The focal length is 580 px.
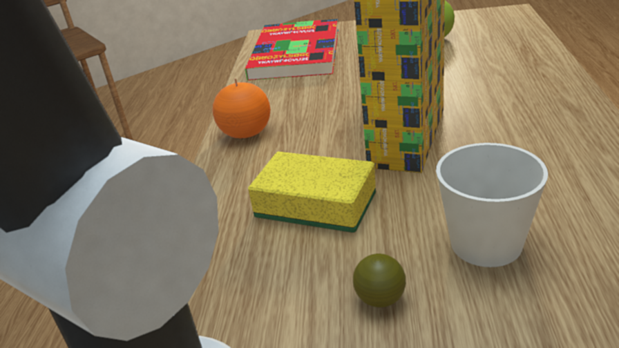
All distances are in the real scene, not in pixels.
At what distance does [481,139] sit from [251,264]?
31.2 cm

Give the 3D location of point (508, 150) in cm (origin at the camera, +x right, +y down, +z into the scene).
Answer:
(17.3, -2.0, 50.6)

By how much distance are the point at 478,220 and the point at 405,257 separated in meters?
0.084

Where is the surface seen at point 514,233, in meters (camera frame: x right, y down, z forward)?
(0.166, 0.048, 0.470)

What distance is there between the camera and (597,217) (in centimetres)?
53.3

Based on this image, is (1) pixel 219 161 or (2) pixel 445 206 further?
(1) pixel 219 161

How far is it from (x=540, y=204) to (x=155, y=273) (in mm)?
409

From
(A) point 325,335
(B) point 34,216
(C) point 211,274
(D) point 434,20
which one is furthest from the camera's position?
(D) point 434,20

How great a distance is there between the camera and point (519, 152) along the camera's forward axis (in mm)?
500

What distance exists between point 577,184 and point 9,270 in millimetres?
513

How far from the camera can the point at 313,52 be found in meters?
0.905

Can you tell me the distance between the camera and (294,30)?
0.999m

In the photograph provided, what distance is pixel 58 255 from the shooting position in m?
0.238

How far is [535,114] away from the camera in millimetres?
705

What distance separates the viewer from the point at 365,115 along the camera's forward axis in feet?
2.003

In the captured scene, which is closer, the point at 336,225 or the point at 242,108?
the point at 336,225

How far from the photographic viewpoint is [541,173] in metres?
0.474
